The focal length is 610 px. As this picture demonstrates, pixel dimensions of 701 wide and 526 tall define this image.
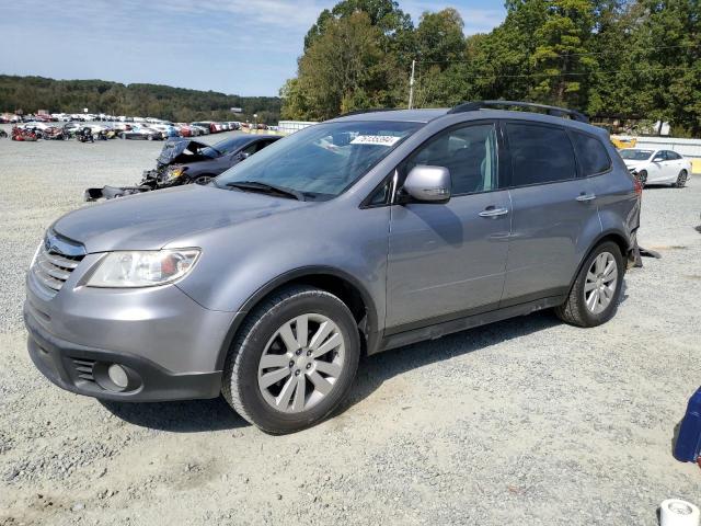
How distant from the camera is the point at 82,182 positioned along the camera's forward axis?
1655cm

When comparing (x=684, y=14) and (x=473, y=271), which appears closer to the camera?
(x=473, y=271)

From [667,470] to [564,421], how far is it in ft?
2.03

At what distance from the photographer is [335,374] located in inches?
136

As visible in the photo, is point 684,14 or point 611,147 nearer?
point 611,147

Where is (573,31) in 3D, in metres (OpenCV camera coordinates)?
(21.70, -22.55, 59.81)

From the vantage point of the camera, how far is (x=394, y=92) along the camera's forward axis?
70.8 m

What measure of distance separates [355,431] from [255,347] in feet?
2.62

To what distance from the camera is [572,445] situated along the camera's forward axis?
3.36 meters

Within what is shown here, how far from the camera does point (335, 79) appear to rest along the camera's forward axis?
7381 cm

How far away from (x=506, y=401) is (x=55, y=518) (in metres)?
2.57

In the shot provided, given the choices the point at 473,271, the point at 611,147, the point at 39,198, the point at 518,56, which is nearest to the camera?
the point at 473,271

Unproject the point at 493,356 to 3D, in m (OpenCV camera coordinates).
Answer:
(1.07, 0.70, 4.60)

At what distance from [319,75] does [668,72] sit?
3826 centimetres

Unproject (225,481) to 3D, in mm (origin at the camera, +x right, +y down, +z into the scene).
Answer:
(-598, 1042, 2930)

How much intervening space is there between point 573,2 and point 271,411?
216ft

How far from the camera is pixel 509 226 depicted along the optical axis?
427 cm

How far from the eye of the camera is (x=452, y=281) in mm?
3996

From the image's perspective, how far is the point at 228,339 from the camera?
3.02 meters

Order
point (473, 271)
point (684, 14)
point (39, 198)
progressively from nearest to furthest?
point (473, 271) → point (39, 198) → point (684, 14)

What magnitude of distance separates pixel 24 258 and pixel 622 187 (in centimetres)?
652

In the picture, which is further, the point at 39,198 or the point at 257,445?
the point at 39,198

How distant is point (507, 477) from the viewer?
3.03 meters
